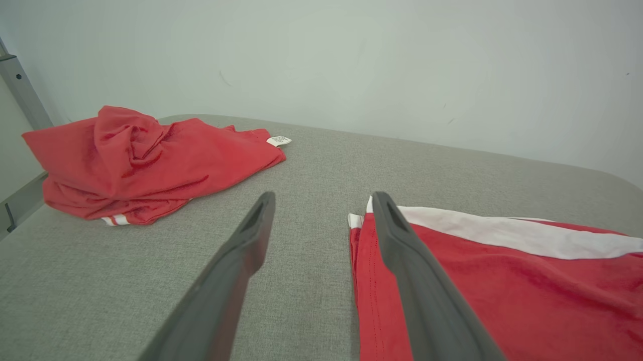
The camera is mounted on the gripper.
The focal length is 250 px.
sensor-to-surface at (530, 269) distance: 22 cm
the surface at (141, 298) or the surface at (89, 147) farther away: the surface at (89, 147)
the surface at (309, 185) depth estimate: 30 cm
distance from the surface at (530, 269) to the surface at (435, 107): 45 cm
foreground pick, the surface at (115, 345) vs the surface at (403, 202): the surface at (115, 345)
camera-to-surface at (435, 107) distance: 59 cm
distance between the surface at (141, 298) and the surface at (309, 185): 19 cm
